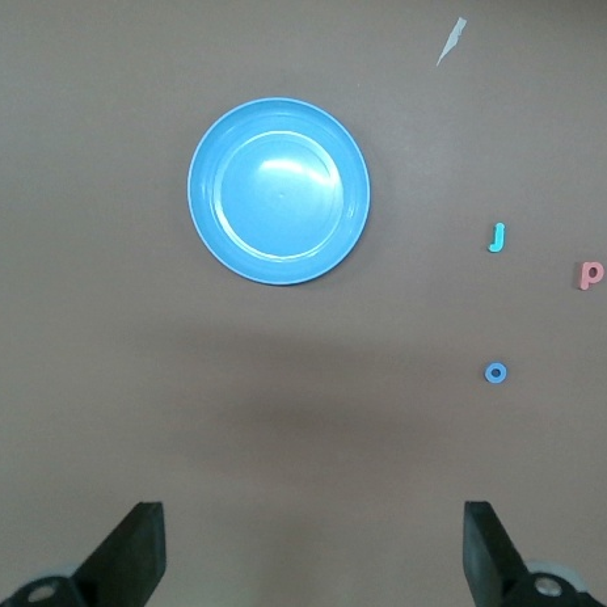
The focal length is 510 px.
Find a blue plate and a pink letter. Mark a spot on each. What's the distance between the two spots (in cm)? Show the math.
Blue plate: pixel (278, 171), depth ~ 56.4 cm
Pink letter: pixel (593, 274), depth ~ 58.9 cm
Difference across the image ~ 38.0 cm
Depth difference = 58.9 - 56.4 = 2.5 cm
Total distance = sqrt(difference across the image**2 + depth difference**2) = sqrt(38.0**2 + 2.5**2) = 38.1 cm
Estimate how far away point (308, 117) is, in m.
0.547
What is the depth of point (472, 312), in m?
0.595
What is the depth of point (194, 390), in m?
0.613
